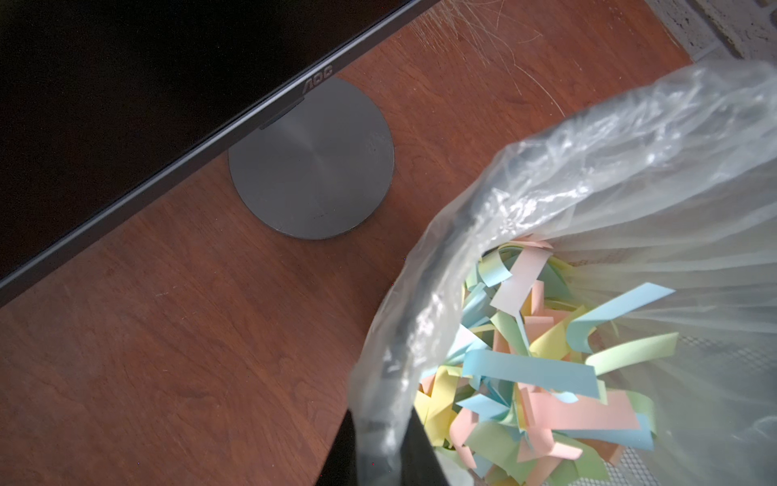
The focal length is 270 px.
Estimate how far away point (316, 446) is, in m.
0.299
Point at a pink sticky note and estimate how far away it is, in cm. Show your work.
Pixel: (511, 296)
Edges: (503, 311), (536, 248)
Apparent size = sqrt((536 - 503)**2 + (311 - 248)**2) = 71 px
Physical size ~ 5.5 cm
Depth = focal length * physical size / apparent size = 270 * 5.5 / 71 = 20.9 cm
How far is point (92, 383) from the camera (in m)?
0.279
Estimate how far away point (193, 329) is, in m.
0.296
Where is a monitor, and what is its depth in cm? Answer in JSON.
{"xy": [136, 86], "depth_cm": 12.0}
